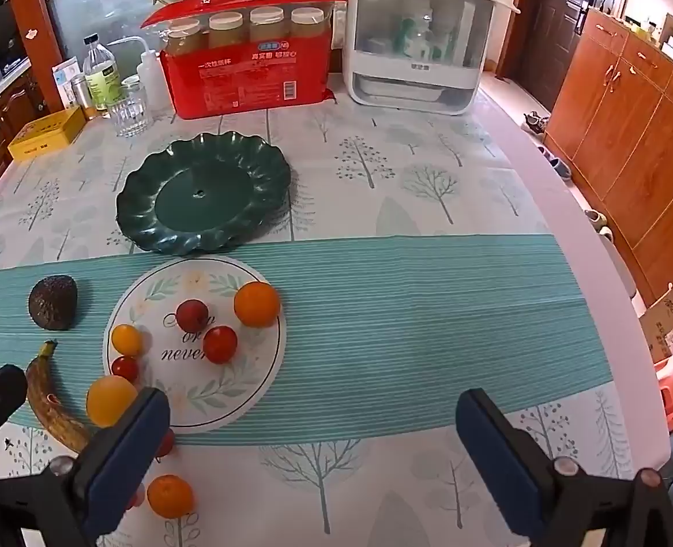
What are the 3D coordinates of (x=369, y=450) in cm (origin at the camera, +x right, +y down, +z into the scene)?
(3.1, 15.7, 28.6)

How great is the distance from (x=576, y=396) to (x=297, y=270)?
0.358 metres

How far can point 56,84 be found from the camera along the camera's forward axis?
1.772ft

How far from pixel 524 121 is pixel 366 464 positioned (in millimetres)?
2689

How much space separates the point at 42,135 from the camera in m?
0.503

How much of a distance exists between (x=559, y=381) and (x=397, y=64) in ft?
1.762

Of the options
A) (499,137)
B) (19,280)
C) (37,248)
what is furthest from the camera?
(499,137)

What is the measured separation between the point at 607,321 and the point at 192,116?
0.757 m

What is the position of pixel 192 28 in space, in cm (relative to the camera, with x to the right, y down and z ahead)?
(-21.9, -39.4, 42.6)

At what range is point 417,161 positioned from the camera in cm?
52.5

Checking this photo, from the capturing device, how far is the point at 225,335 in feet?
1.031

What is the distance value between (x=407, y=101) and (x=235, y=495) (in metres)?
0.677

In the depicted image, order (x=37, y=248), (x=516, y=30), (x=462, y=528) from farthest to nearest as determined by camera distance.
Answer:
(x=516, y=30)
(x=37, y=248)
(x=462, y=528)

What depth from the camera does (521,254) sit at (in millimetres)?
430

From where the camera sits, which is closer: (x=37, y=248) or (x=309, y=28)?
(x=37, y=248)

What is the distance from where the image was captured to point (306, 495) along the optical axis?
25.9 cm

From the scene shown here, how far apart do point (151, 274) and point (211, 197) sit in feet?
0.438

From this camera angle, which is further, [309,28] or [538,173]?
[538,173]

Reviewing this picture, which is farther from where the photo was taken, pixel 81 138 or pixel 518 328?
pixel 81 138

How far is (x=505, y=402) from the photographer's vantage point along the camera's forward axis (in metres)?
0.315

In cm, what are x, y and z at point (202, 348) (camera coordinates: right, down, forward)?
(-13.4, 7.5, 33.0)

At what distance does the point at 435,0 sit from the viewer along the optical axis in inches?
17.74

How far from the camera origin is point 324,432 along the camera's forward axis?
0.961 feet
